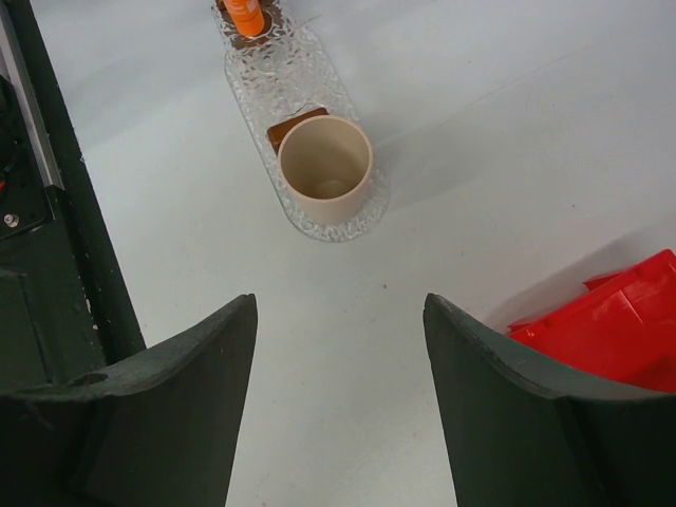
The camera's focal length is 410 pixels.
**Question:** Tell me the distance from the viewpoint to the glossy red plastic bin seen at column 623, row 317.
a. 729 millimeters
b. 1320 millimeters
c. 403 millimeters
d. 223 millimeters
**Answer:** c

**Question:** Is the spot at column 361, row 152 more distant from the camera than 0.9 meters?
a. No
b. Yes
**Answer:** a

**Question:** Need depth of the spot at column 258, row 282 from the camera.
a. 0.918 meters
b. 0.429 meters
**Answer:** b

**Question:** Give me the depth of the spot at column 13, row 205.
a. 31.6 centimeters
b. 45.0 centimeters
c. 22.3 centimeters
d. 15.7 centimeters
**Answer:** b

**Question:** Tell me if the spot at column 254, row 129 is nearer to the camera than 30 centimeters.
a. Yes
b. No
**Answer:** b

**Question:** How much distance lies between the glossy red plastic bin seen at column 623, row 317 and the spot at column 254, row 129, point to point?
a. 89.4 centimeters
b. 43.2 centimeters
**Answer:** b

